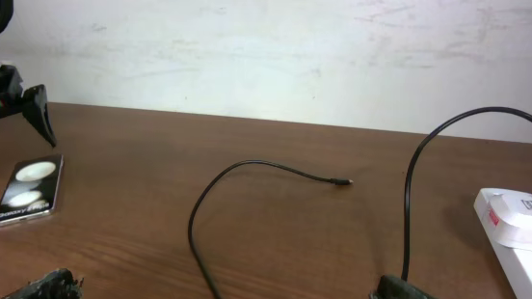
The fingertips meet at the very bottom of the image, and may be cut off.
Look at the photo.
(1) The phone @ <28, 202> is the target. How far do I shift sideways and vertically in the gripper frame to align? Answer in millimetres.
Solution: Left by 267 mm, then down by 136 mm
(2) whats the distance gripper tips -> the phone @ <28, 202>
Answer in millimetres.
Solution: 414 mm
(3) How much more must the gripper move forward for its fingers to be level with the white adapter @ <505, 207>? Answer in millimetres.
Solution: 175 mm
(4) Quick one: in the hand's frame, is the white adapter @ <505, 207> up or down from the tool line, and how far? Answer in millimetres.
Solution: Down by 75 mm
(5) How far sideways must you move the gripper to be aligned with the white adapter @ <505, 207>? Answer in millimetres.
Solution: Right by 253 mm
